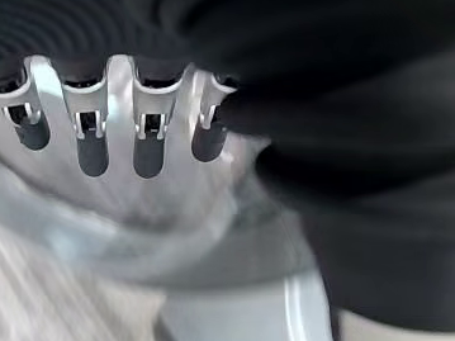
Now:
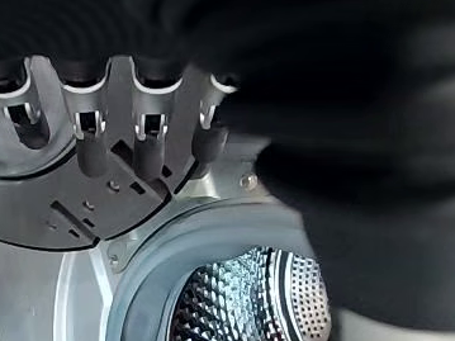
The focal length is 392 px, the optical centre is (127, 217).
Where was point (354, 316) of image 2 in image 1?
on the gripper
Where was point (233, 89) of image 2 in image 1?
on the gripper
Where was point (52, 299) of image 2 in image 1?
[281, 333]
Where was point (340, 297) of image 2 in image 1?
on the gripper
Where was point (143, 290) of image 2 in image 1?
hidden
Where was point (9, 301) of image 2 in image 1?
out of view
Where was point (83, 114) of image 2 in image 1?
on the gripper
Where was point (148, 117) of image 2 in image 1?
on the gripper
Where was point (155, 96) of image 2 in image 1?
on the gripper
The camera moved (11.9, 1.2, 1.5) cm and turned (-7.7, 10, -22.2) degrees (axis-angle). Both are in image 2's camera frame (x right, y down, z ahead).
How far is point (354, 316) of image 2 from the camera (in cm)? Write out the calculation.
Match in image 1: it moves with the camera, so can't triangulate
Depth by eye: about 6.8 cm
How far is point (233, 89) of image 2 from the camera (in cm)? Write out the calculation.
Match in image 1: it moves with the camera, so can't triangulate
Depth by eye: about 7.4 cm
